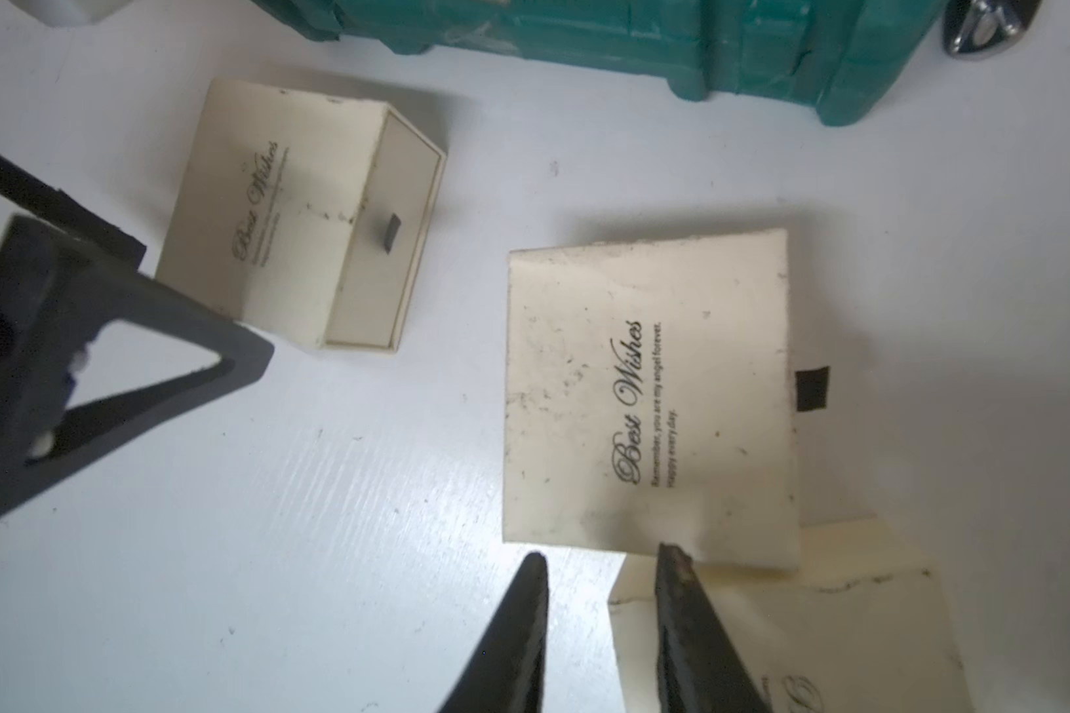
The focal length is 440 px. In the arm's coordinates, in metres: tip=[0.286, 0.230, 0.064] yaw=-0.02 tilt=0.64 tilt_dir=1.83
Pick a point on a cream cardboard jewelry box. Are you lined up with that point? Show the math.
Cream cardboard jewelry box: at (303, 211)
Spot straight below the gripper: (605, 550)
Offset right in the image ≈ -0.100 m
Offset up in the image ≈ 0.094 m
Image right, in the arm's axes = (cos(yaw), sin(yaw)) = (cos(-0.02), sin(-0.02)) = (1.000, -0.020)
Image up, in the arm's axes = (-sin(yaw), cos(yaw)) = (0.020, 1.000)
Move = offset right * image right + offset up * image up = -0.100 * (1.000, -0.020) + 0.094 * (0.020, 1.000) = (-0.098, 0.096) m
New position = tip + move = (0.286, 0.230) + (-0.098, 0.096) = (0.188, 0.326) m
Distance to move = sqrt((-0.098)^2 + 0.096^2) = 0.137 m
Lined up (within 0.02 m)? 0.137 >= 0.02, so no
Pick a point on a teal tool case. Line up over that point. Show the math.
Teal tool case: at (801, 22)
Spot straight below the gripper: (605, 550)
Offset right in the image ≈ 0.052 m
Offset up in the image ≈ 0.123 m
Image right, in the arm's axes = (cos(yaw), sin(yaw)) = (cos(-0.02), sin(-0.02)) = (1.000, -0.020)
Image up, in the arm's axes = (-sin(yaw), cos(yaw)) = (0.020, 1.000)
Move = offset right * image right + offset up * image up = 0.052 * (1.000, -0.020) + 0.123 * (0.020, 1.000) = (0.054, 0.122) m
New position = tip + move = (0.286, 0.230) + (0.054, 0.122) = (0.340, 0.352) m
Distance to move = sqrt(0.054^2 + 0.122^2) = 0.133 m
Already lined up (within 0.02 m)? 0.133 >= 0.02, so no
